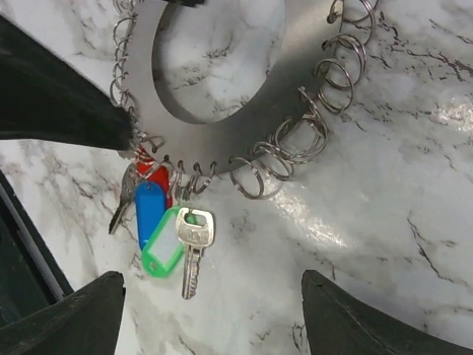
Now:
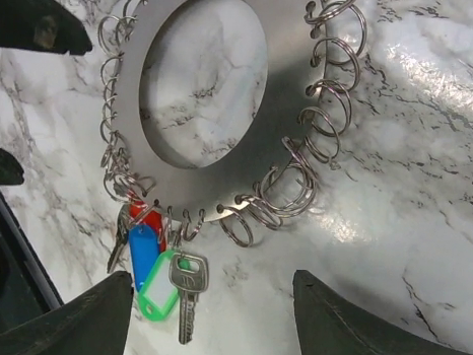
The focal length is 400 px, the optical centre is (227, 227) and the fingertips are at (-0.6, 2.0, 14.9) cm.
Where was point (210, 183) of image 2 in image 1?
[223, 136]
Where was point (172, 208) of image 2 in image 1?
[182, 162]
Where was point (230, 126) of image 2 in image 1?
[244, 84]
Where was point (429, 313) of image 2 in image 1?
[432, 251]
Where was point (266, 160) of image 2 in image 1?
[280, 113]
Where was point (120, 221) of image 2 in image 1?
[125, 180]
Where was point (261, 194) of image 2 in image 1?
[274, 144]
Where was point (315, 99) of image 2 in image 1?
[330, 53]
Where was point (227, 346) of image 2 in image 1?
[232, 297]
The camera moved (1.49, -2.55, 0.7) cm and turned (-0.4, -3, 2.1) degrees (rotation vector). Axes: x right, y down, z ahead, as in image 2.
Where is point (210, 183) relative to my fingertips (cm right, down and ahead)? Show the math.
In image 1: (223, 136)
Lens distortion: small
With the camera's turn undone = (223, 136) rotated by (0.4, 3, -2.1) degrees = (241, 133)
Parallax in y = 133 − 183 = -50 px
Pixels from centre = 133 − 227 = -94 px
Depth = (focal length × move down − pixels from centre × move ahead) ÷ parallax = (400 × (-2.55) − (-94) × 0.7) ÷ (-50) = (-1020 − (-65.8)) ÷ (-50) = -954.2 ÷ (-50) = 19.1 cm
Right of the camera = (x − centre x) × depth ÷ focal length = (210 − 227) × 19.1 ÷ 400 = -0.8 cm
Down from the camera = (y − centre y) × depth ÷ focal length = (183 − 227) × 19.1 ÷ 400 = -2.1 cm
Offset = (right, down, depth) − fingertips = (-0.8, -2.1, 19.1) − (-0.6, 2.0, 14.9) = (-0.2, -4.1, 4.2) cm
Between the fingers? no
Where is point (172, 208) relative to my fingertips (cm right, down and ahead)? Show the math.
In image 1: (182, 162)
Lens distortion: small
With the camera's turn undone = (182, 162) rotated by (0.4, 3, -2.1) degrees = (201, 161)
Parallax in y = 161 − 208 = -47 px
Pixels from centre = 161 − 227 = -66 px
Depth = (focal length × move down − pixels from centre × move ahead) ÷ parallax = (400 × (-2.55) − (-66) × 0.7) ÷ (-47) = (-1020 − (-46.2)) ÷ (-47) = -973.8 ÷ (-47) = 20.7 cm
Right of the camera = (x − centre x) × depth ÷ focal length = (172 − 227) × 20.7 ÷ 400 = -2.8 cm
Down from the camera = (y − centre y) × depth ÷ focal length = (208 − 227) × 20.7 ÷ 400 = -1.0 cm
Offset = (right, down, depth) − fingertips = (-2.8, -1.0, 20.7) − (-0.6, 2.0, 14.9) = (-2.2, -3.0, 5.8) cm
Between the fingers? no
